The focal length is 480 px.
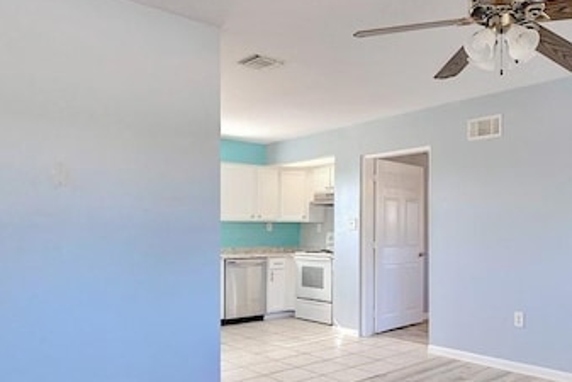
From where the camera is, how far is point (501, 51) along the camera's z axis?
8.29 feet

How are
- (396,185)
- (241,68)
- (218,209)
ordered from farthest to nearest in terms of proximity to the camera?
1. (396,185)
2. (241,68)
3. (218,209)

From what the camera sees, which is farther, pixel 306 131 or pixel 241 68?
pixel 306 131

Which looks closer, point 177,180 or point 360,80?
point 177,180

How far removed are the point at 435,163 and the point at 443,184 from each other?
239 mm

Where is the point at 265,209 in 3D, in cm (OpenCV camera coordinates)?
(-25, 29, 732)

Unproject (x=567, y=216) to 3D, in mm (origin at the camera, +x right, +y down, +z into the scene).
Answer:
(2324, 201, 3622)

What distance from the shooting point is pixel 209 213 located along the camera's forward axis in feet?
10.5

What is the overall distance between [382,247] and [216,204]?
309 cm

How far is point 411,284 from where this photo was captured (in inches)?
242

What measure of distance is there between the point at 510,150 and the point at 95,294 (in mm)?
3426

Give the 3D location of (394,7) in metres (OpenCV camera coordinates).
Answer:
(0.64, -1.04, 2.78)

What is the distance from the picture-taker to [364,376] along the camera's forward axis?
401cm

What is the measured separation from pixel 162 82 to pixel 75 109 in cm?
51

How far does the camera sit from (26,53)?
9.02 ft

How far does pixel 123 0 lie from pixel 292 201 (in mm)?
4727

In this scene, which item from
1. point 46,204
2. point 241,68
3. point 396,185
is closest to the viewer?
point 46,204

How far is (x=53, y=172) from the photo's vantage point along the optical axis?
2758mm

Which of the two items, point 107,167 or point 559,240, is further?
point 559,240

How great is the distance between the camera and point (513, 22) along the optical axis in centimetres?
197

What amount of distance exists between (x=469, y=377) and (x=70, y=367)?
294 cm

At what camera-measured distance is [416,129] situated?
505 centimetres

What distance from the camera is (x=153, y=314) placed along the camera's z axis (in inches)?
116
